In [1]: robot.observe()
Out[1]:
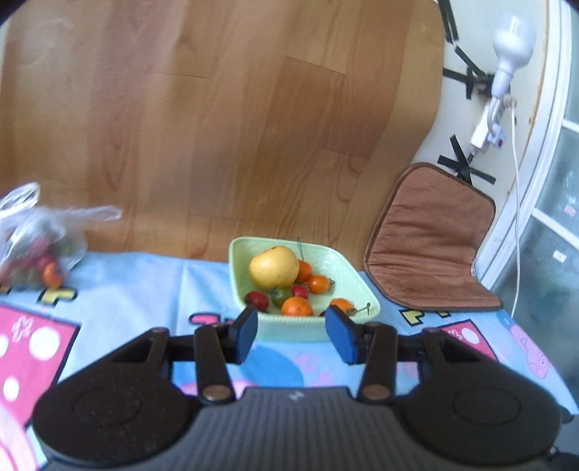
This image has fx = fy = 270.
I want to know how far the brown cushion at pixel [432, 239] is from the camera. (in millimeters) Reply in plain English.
The camera sees the brown cushion at pixel [432, 239] at a depth of 545 mm.
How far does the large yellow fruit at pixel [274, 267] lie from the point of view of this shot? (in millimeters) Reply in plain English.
The camera is separated from the large yellow fruit at pixel [274, 267] by 336 mm.
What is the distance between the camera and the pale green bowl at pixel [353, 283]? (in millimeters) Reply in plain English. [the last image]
The pale green bowl at pixel [353, 283] is at a depth of 374 mm.
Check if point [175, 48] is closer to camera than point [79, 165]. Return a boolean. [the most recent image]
True
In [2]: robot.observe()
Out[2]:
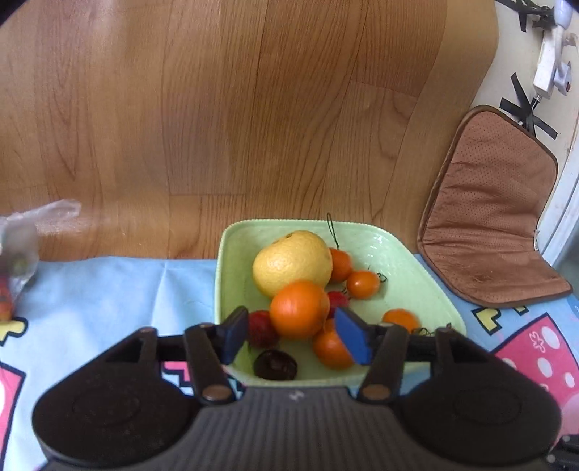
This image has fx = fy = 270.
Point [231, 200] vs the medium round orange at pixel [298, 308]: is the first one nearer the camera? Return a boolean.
False
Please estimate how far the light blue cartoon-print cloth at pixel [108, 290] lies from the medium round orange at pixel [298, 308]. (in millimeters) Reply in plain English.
The actual distance between the light blue cartoon-print cloth at pixel [108, 290] and the medium round orange at pixel [298, 308] is close to 188 mm.
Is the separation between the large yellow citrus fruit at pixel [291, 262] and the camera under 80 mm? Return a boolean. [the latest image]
False
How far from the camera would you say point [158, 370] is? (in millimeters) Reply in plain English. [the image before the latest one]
Point [158, 370] sits 63 mm from the camera.
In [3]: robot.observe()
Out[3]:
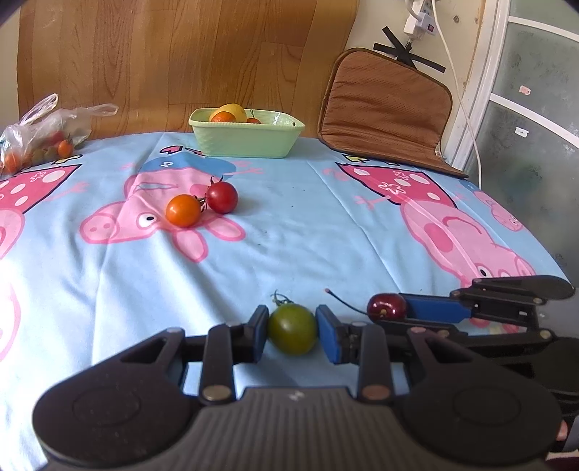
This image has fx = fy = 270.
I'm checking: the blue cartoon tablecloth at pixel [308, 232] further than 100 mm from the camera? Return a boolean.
True
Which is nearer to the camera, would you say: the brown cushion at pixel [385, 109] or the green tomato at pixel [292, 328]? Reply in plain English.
Comparing the brown cushion at pixel [385, 109] with the green tomato at pixel [292, 328], the nearer to the camera is the green tomato.
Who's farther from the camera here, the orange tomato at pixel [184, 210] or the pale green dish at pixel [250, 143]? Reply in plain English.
Between the orange tomato at pixel [184, 210] and the pale green dish at pixel [250, 143], the greater distance from the camera belongs to the pale green dish.
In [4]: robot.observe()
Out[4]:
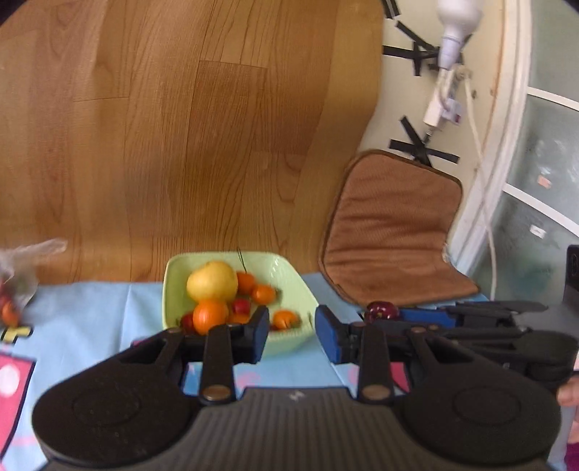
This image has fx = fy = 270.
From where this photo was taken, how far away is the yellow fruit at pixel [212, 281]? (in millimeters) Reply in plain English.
Measured from the camera, the yellow fruit at pixel [212, 281] is 309 mm away.
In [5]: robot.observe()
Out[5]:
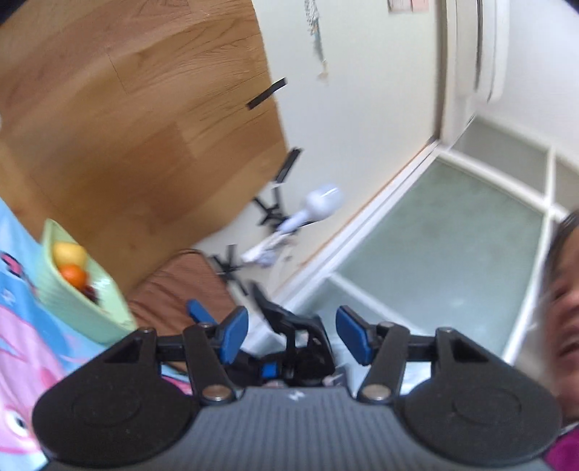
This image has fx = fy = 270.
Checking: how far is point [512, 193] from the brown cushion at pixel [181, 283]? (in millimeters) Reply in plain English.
From point [512, 193] to the brown cushion at pixel [181, 283] it is 1553 mm.
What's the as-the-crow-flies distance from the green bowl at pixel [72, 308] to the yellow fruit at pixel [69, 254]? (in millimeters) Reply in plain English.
Going straight from the green bowl at pixel [72, 308] to the yellow fruit at pixel [69, 254] covers 96 mm.
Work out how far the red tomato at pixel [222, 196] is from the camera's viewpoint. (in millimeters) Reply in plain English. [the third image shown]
The red tomato at pixel [222, 196] has a depth from the camera of 239 mm.
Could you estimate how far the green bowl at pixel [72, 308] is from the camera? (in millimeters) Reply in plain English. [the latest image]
Measured from the camera, the green bowl at pixel [72, 308] is 225 mm away.
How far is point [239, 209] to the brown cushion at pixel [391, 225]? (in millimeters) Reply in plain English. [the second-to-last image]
Taking depth into account, point [239, 209] and the brown cushion at pixel [391, 225] are 305 mm apart.
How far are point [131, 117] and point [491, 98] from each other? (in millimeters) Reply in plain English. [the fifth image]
The straight-line distance between point [131, 117] and point [491, 98] is 1620 mm.
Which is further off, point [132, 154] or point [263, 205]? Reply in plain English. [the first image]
Of point [132, 154] and point [263, 205], the camera is farther from point [263, 205].
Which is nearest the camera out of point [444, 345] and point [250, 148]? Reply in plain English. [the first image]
Comparing point [444, 345] with point [250, 148], the nearer to the camera is point [444, 345].
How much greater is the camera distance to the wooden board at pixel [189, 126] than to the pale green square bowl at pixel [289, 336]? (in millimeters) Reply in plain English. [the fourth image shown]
The extra depth of the wooden board at pixel [189, 126] over the pale green square bowl at pixel [289, 336] is 50 mm.
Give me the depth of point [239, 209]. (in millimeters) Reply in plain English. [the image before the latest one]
The estimated depth of point [239, 209] from the camera is 418 mm.
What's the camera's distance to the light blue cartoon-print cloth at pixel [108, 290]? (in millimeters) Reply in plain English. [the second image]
The light blue cartoon-print cloth at pixel [108, 290] sits 210 mm from the camera.
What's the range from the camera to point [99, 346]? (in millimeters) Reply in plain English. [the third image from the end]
Point [99, 346] lies at roughly 124 mm from the camera.
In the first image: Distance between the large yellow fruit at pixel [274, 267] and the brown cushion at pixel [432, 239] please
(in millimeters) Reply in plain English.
A string stretched from the large yellow fruit at pixel [274, 267] to the brown cushion at pixel [432, 239] would measure 393 mm.
